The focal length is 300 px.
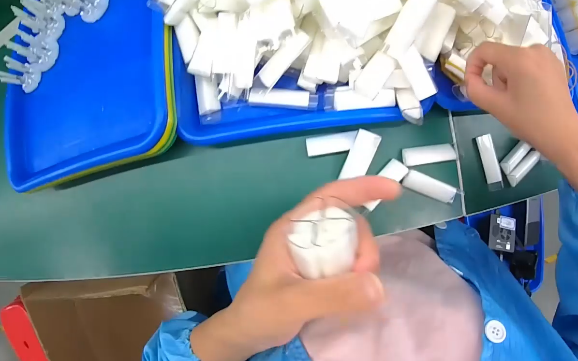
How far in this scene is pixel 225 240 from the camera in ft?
0.961

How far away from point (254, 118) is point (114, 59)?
16.7 cm

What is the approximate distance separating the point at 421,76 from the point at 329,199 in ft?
0.463

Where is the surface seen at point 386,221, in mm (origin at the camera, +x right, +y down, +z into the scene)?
(100, 43, 292)

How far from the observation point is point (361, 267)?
0.536ft

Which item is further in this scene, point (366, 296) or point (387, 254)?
point (387, 254)

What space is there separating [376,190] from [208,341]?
17.9cm

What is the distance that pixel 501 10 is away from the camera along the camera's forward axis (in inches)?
6.61

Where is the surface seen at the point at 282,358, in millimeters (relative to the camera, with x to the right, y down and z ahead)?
(-9, 137, 201)

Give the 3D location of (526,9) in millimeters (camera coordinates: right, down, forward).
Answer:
(207, -161, 171)

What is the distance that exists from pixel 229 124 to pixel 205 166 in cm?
4.9

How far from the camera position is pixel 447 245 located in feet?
1.144

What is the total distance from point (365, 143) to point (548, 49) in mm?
178

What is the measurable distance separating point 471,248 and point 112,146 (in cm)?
47.4

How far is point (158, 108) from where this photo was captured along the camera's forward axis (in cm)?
23.2

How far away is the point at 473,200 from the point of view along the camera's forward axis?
284mm

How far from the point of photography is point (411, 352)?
173 mm

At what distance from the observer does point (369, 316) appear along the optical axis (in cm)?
21.1

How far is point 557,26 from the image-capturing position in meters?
0.247
